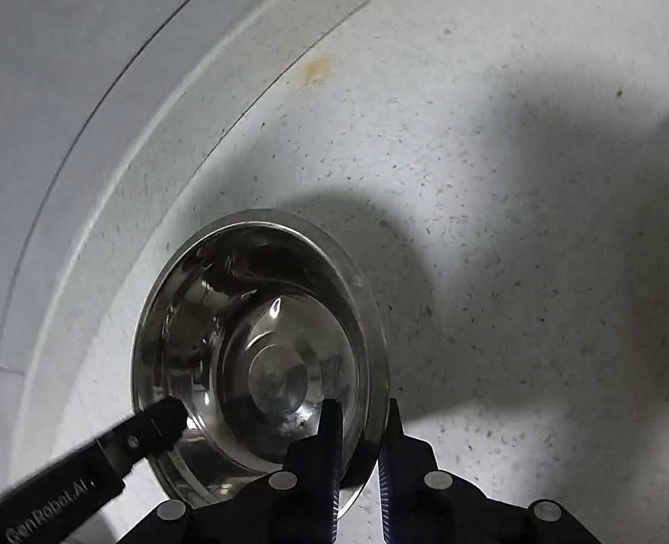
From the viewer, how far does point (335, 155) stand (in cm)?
17.1

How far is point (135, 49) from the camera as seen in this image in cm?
17.5

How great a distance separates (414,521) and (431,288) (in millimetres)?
85

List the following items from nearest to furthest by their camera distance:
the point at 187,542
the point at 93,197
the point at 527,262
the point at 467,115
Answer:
the point at 187,542, the point at 527,262, the point at 467,115, the point at 93,197

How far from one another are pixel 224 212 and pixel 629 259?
0.643ft

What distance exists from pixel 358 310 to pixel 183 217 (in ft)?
0.498

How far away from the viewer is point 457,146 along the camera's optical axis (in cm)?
14.3

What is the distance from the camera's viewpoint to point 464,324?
0.399 feet

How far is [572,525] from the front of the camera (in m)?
0.050

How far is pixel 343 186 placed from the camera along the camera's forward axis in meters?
0.163

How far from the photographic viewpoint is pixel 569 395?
0.097 metres

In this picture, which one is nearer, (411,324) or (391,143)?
(411,324)

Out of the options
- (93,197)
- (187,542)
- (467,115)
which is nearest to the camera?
(187,542)

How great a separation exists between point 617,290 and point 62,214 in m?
0.323

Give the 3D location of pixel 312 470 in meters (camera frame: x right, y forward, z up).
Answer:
(-0.006, 0.081, -0.050)

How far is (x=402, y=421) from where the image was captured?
0.121 m

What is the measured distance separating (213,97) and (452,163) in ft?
0.554

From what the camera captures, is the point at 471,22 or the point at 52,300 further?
the point at 52,300

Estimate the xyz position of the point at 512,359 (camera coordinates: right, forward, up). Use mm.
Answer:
(61, 110, -28)

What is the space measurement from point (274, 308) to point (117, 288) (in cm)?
14.6

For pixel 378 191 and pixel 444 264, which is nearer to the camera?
pixel 444 264

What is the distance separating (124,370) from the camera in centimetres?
20.5

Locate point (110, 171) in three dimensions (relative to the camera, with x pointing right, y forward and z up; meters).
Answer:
(-0.154, 0.207, 0.074)
